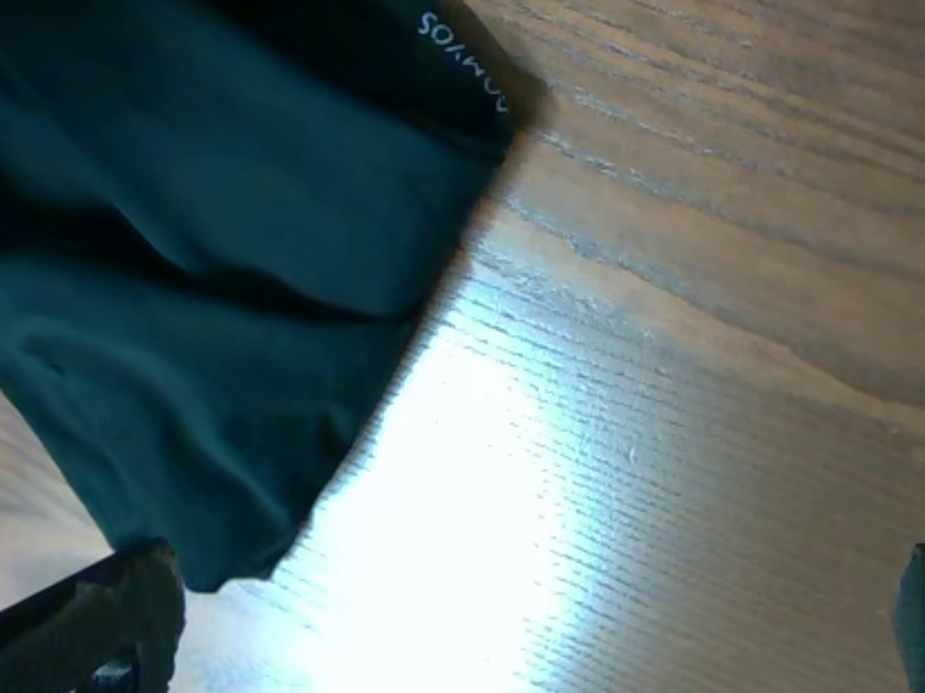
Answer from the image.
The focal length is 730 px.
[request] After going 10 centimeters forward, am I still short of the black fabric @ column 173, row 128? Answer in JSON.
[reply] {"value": true}
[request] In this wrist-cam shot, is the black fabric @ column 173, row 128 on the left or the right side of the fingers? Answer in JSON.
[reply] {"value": "left"}
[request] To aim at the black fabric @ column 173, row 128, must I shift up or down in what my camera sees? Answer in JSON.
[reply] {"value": "up"}
